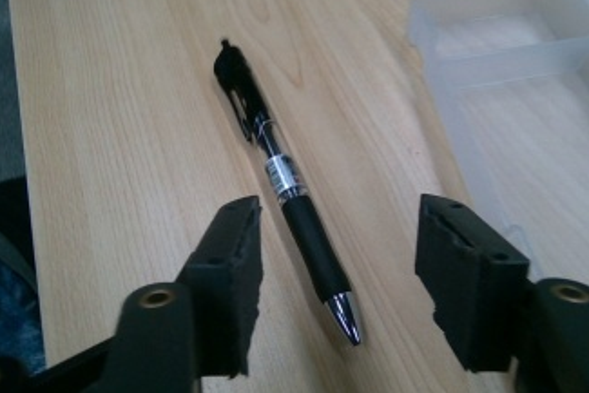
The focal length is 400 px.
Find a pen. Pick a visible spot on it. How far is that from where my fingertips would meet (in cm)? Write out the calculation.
Where the fingertips would meet: at (338, 220), depth ≈ 11.2 cm
Pen: at (234, 75), depth ≈ 17.7 cm
Forward = object depth - fingertip depth = 17.7 - 11.2 = 6.5 cm
Right of the fingertips ≈ -4.1 cm
Down from the fingertips ≈ -6.1 cm
Straight-line distance = √(forward² + right² + down²) = √(6.5² + (-4.1)² + (-6.1)²) = 9.8 cm
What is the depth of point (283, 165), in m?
0.155
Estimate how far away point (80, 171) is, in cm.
16.6
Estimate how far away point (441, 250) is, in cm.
8.4
